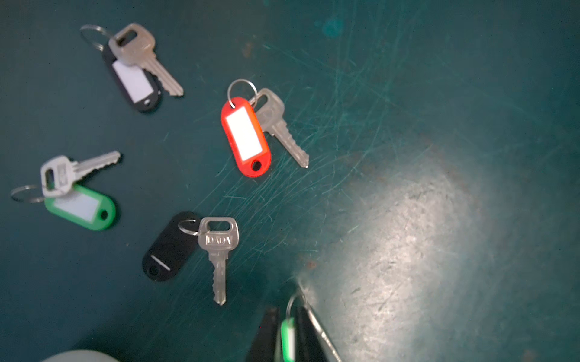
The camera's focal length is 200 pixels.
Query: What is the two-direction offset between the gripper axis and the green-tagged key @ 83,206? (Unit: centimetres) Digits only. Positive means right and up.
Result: -12.9, 2.3
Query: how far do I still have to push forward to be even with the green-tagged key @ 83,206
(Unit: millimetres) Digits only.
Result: 48
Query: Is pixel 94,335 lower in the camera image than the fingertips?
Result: yes
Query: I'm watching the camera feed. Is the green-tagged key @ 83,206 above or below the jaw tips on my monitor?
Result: above
